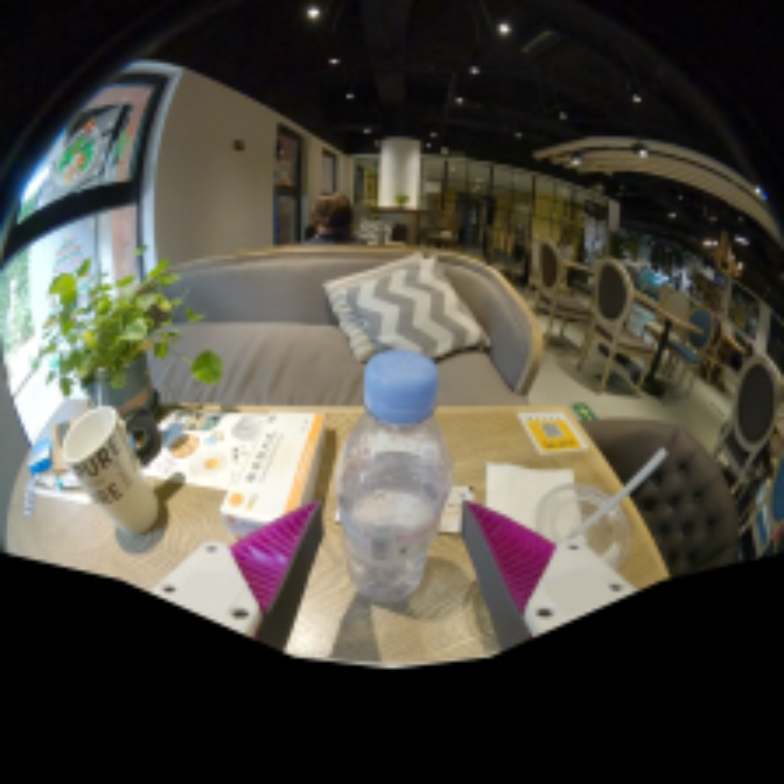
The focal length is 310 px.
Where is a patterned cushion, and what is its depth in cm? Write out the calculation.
Pixel: (411, 302)
Edges: (347, 333), (457, 297)
Span in the image = √((457 − 347)² + (333 − 297)²) = 116 px
Actual span ≈ 43.3 cm
Depth = focal length × actual span ÷ span in the image = 310 × 43.3 ÷ 116 = 115.7 cm
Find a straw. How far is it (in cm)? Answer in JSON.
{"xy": [649, 467], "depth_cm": 13.0}
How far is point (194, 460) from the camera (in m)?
0.341
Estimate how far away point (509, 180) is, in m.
4.640
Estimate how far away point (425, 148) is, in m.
4.314
